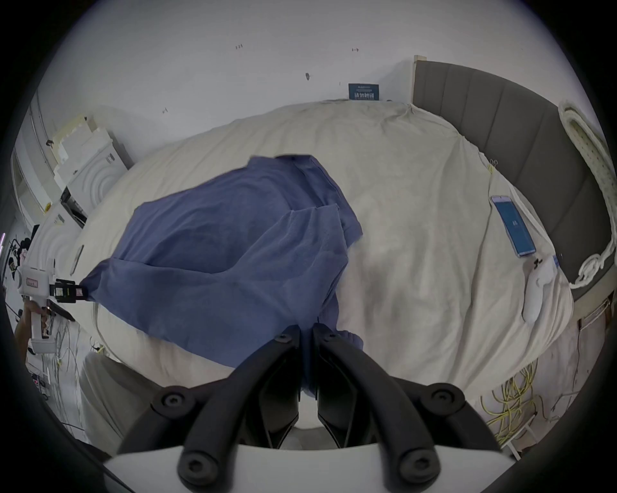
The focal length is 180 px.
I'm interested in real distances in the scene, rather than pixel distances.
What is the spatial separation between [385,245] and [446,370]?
0.196 m

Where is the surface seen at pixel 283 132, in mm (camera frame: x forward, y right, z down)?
(546, -89, -397)

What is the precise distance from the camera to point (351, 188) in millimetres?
332

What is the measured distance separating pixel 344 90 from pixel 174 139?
1.208m

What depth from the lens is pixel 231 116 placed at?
0.883 metres

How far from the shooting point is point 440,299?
7.74 inches

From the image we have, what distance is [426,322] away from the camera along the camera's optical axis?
186 mm

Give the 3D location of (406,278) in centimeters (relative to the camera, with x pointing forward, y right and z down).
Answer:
(22.3, 13.3, 4.2)

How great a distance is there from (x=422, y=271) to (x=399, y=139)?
16.54 inches

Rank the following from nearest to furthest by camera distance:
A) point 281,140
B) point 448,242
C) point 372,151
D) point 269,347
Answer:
point 269,347, point 448,242, point 372,151, point 281,140

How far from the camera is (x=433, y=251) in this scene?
23.6cm

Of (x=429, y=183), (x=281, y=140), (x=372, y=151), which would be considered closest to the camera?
(x=429, y=183)

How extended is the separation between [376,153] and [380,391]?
47.0cm

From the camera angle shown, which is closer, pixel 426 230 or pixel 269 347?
pixel 269 347

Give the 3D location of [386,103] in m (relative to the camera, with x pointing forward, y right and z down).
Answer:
(0.684, 0.392, -0.727)

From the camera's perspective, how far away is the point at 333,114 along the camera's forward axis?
617mm

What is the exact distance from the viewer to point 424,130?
457 mm

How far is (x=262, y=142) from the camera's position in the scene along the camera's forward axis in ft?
1.676

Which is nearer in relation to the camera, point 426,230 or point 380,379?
point 380,379

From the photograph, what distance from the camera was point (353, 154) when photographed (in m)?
0.402

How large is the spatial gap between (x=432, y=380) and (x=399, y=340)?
0.235 ft

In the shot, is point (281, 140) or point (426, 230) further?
point (281, 140)

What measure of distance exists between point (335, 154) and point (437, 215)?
0.275m
